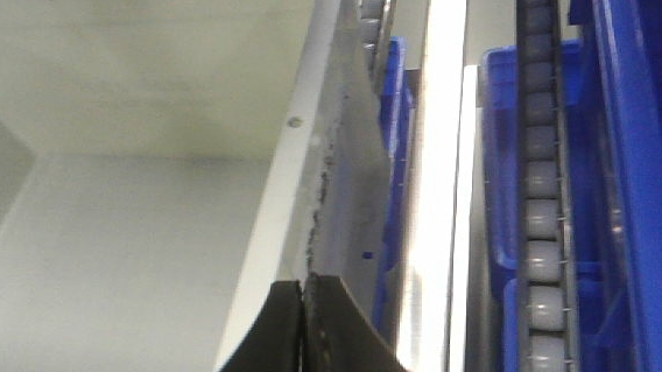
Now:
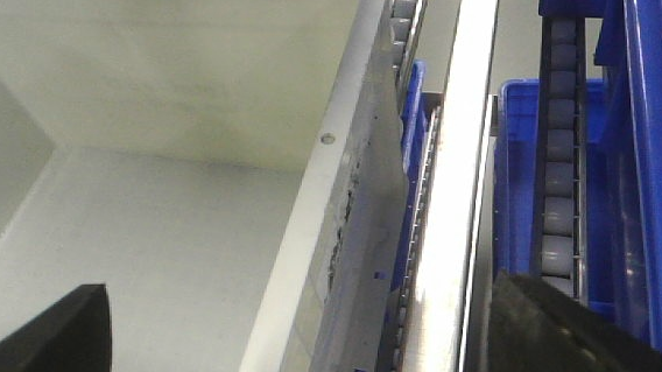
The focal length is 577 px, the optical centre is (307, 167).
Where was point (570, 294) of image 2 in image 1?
[557, 256]
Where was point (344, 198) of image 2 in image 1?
[317, 181]
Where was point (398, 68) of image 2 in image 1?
[374, 46]
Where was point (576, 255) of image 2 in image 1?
[561, 217]
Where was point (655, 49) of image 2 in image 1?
[621, 2]
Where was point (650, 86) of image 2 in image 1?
[619, 41]
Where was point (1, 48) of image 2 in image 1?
out of view
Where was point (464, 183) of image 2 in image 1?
[446, 156]
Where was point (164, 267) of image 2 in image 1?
[154, 267]
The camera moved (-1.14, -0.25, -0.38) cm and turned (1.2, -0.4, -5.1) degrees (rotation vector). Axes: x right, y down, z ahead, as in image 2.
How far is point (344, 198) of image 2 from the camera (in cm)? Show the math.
Same point in image 1: (317, 181)
Lens distortion: small
With the camera's turn undone = (317, 181) rotated by (-1.2, 0.4, 5.1) degrees = (319, 194)
Shift in x = 319 - 344 = -25 px
Pixels from centre = 319 - 307 = 12 px
Depth = (focal length * move right - pixels from centre * move ahead) / shift = (577 * (-1.14) - 12 * (-0.38)) / (-25) = (-657.78 - (-4.56)) / (-25) = -653.22 / (-25) = 26.1 cm
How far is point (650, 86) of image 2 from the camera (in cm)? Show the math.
Same point in image 1: (619, 41)
Lens distortion: small
With the camera's turn undone = (619, 41) rotated by (-1.2, 0.4, 5.1) degrees = (632, 81)
Shift in x = 632 - 650 = -18 px
Pixels from centre = 632 - 307 = 325 px
Depth = (focal length * move right - pixels from centre * move ahead) / shift = (577 * (-1.14) - 325 * (-0.38)) / (-18) = (-657.78 - (-123.5)) / (-18) = -534.28 / (-18) = 29.7 cm
